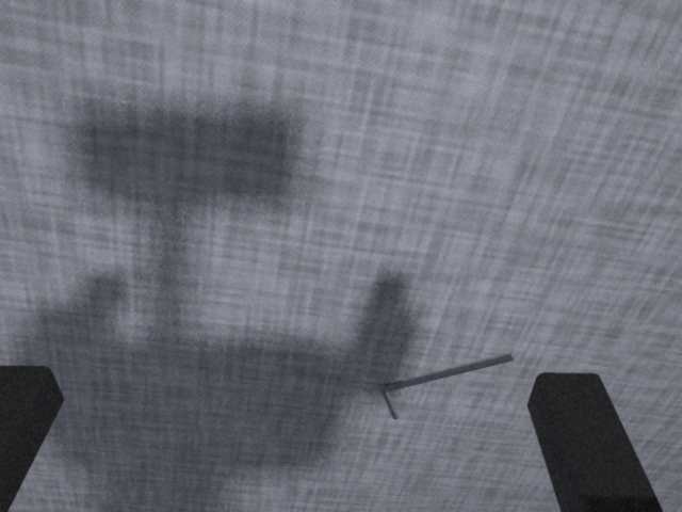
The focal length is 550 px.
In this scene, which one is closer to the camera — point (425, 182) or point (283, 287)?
point (425, 182)

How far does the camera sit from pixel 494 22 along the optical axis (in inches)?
8.21

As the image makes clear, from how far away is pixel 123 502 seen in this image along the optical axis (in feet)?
1.255

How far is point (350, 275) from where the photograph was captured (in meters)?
0.275

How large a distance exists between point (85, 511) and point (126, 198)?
0.261 meters

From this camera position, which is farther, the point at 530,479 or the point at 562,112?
the point at 530,479

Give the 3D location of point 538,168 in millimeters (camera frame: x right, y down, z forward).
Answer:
(87, -39, 244)

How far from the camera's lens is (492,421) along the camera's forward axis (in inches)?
13.49

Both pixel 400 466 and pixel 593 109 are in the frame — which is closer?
pixel 593 109

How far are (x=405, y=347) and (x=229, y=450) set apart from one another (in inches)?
5.45

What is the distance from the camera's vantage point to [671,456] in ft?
1.206

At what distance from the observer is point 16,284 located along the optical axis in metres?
0.273

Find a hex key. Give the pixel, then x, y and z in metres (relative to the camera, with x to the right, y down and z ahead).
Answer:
(436,377), at (0.054, 0.069, 0.313)

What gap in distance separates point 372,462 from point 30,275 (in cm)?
23.3

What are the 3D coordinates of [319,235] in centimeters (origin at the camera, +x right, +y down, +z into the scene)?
(-1.0, -1.0, 26.1)

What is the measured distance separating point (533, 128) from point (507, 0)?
5.4 centimetres

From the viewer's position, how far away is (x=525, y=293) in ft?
0.934

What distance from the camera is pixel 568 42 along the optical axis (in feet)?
0.700
